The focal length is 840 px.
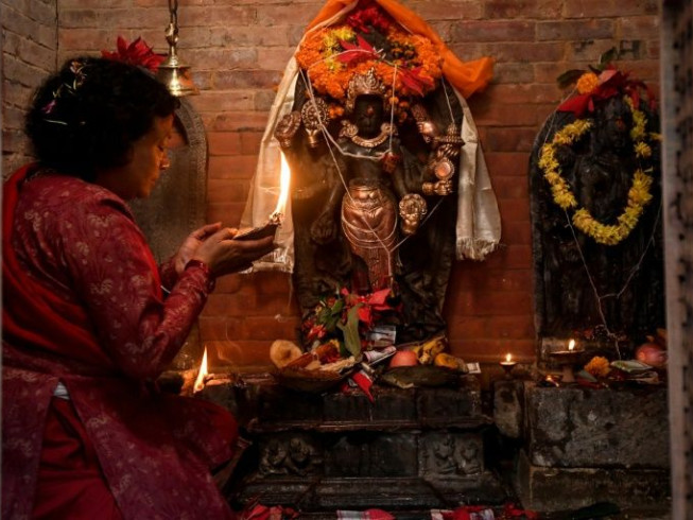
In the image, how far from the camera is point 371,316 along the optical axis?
428 centimetres

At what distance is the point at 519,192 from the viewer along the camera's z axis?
15.2 feet

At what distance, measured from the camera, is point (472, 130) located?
4423 mm

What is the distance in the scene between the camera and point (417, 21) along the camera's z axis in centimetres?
435

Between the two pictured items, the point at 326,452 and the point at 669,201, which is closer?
the point at 669,201

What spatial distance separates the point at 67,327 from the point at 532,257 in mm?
2873

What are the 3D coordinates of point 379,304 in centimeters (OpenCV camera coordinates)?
(17, 22, 425)

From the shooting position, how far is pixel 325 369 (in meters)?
4.02

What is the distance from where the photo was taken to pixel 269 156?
4.43m

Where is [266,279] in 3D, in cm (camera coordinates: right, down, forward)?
(-45, 11, 473)

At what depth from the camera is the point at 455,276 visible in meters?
4.67

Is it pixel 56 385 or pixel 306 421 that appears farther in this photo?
pixel 306 421

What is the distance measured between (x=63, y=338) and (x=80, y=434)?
0.28 metres

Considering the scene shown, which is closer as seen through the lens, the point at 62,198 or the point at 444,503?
the point at 62,198

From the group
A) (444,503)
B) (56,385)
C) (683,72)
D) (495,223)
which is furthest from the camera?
(495,223)

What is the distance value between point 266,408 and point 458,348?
1258 millimetres

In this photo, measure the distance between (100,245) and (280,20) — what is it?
274cm

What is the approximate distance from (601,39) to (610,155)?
2.35 feet

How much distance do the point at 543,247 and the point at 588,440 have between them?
3.54 feet

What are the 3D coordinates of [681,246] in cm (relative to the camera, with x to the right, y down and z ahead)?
(72, -3, 180)

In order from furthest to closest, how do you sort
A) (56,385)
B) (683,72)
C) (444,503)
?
(444,503) → (56,385) → (683,72)

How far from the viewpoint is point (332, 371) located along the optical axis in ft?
13.1

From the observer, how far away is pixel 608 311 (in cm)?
435
